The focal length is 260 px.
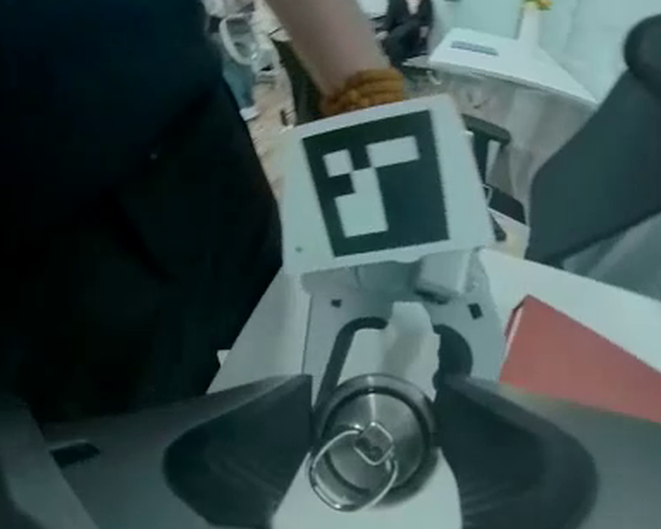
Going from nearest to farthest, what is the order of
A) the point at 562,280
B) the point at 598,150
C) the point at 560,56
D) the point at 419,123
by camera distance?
the point at 419,123 → the point at 562,280 → the point at 598,150 → the point at 560,56

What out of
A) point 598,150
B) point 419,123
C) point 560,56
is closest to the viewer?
point 419,123

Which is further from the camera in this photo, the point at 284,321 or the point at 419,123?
the point at 284,321

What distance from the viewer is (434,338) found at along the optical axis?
248mm

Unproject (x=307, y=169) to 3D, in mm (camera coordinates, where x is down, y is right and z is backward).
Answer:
(-37, -10, -100)

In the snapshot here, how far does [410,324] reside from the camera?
262mm

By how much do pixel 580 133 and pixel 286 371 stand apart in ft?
2.65

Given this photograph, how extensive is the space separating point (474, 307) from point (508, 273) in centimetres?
19.6

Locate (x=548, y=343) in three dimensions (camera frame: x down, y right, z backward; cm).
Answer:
(7.7, 19.5, -18.3)

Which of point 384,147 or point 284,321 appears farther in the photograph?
point 284,321

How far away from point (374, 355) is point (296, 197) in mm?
195

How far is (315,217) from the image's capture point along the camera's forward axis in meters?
0.11

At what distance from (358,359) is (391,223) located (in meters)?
0.19

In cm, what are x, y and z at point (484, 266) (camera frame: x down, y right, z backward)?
(0.4, 18.7, -28.1)

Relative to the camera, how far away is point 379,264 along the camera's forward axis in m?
0.12

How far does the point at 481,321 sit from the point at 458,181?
8.3cm

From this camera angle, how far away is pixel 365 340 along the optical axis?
26.0cm

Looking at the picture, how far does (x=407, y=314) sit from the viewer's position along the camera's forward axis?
268 millimetres

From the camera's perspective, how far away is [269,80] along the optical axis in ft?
9.89

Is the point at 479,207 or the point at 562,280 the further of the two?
the point at 562,280

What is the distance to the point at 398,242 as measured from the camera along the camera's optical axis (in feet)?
0.33

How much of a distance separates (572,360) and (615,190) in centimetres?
33.3

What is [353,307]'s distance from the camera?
0.477 ft
